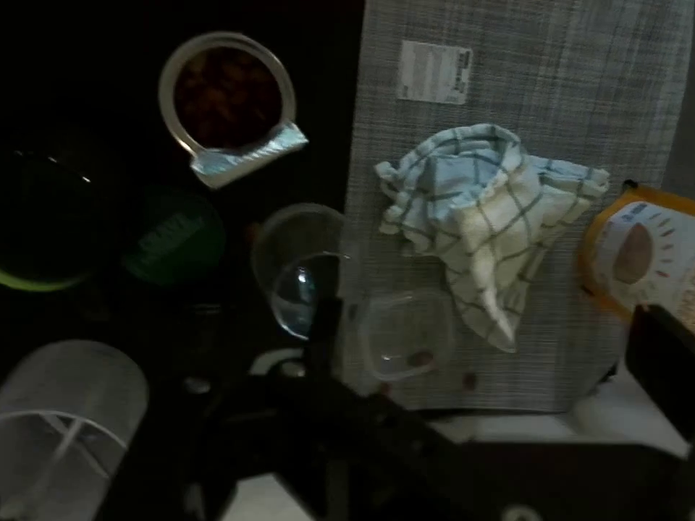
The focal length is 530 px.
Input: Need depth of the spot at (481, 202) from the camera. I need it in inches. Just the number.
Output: 14.7
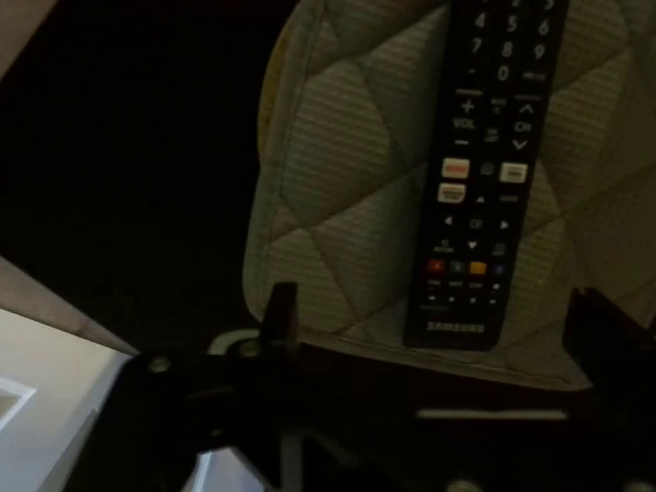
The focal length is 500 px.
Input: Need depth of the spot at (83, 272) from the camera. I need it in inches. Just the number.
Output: 9.4
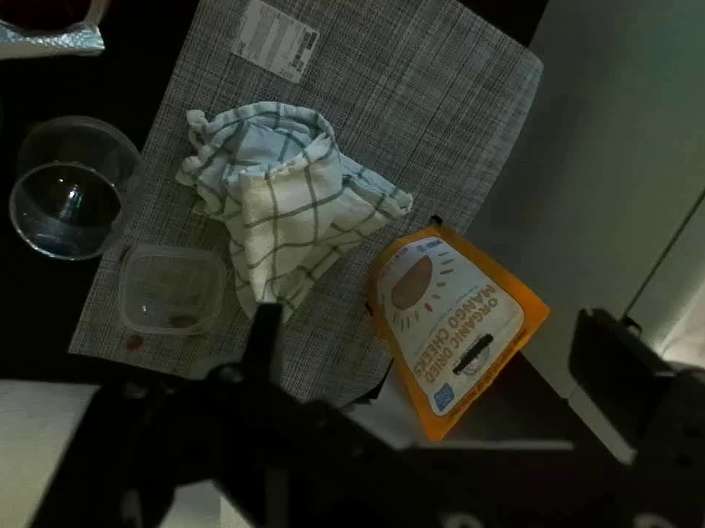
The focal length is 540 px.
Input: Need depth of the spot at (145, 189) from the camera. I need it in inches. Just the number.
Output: 16.7
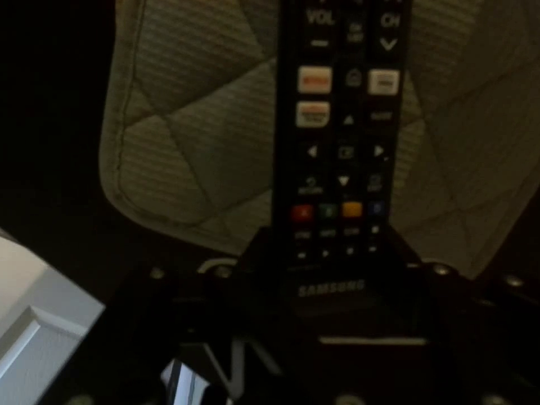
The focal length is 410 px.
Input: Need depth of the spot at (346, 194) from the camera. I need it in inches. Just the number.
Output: 5.5
